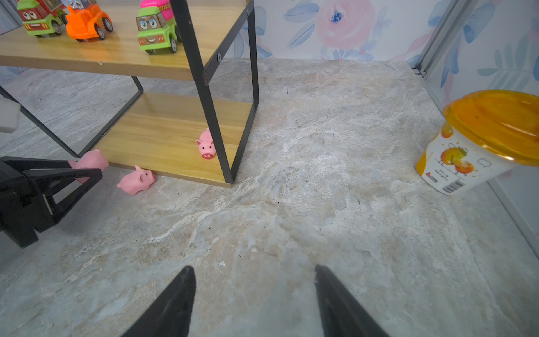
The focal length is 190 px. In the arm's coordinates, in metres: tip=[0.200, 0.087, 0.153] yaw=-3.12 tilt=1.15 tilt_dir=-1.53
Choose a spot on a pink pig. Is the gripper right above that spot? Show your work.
Pink pig: at (137, 181)
Where the gripper would land: (259, 305)
Error right in the picture ≈ -0.181 m
Error up in the picture ≈ 0.147 m
Picture right, in the arm's axes = (cos(yaw), sin(yaw)) = (cos(-3.12), sin(-3.12)) = (-1.000, -0.022)
Picture up, in the arm's axes = (-sin(yaw), cos(yaw)) = (0.022, -1.000)
Move = error right · picture right + error up · picture up = -0.181 · (-1.000, -0.022) + 0.147 · (0.022, -1.000) = (0.184, -0.143) m
New position = tip + move = (0.200, 0.087) + (0.184, -0.143) = (0.384, -0.056) m
Length of the move = √(0.184² + (-0.143)²) = 0.233 m
Lined up (within 0.02 m)? 0.233 ≥ 0.02, so no
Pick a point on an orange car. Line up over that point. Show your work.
Orange car: at (88, 20)
Where the gripper would land: (259, 305)
Error right in the picture ≈ -0.172 m
Error up in the picture ≈ 0.225 m
Picture right, in the arm's axes = (cos(yaw), sin(yaw)) = (cos(-3.12), sin(-3.12)) = (-1.000, -0.022)
Picture up, in the arm's axes = (-sin(yaw), cos(yaw)) = (0.022, -1.000)
Move = error right · picture right + error up · picture up = -0.172 · (-1.000, -0.022) + 0.225 · (0.022, -1.000) = (0.177, -0.221) m
New position = tip + move = (0.200, 0.087) + (0.177, -0.221) = (0.377, -0.134) m
Length of the move = √(0.177² + (-0.221)²) = 0.283 m
Lined up before moving (within 0.02 m)? 0.283 ≥ 0.02, so no
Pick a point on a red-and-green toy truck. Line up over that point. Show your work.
Red-and-green toy truck: at (43, 15)
Where the gripper would land: (259, 305)
Error right in the picture ≈ -0.232 m
Error up in the picture ≈ 0.241 m
Picture right, in the arm's axes = (cos(yaw), sin(yaw)) = (cos(-3.12), sin(-3.12)) = (-1.000, -0.022)
Picture up, in the arm's axes = (-sin(yaw), cos(yaw)) = (0.022, -1.000)
Move = error right · picture right + error up · picture up = -0.232 · (-1.000, -0.022) + 0.241 · (0.022, -1.000) = (0.237, -0.236) m
New position = tip + move = (0.200, 0.087) + (0.237, -0.236) = (0.437, -0.149) m
Length of the move = √(0.237² + (-0.236)²) = 0.334 m
Lined up before moving (within 0.02 m)? 0.334 ≥ 0.02, so no
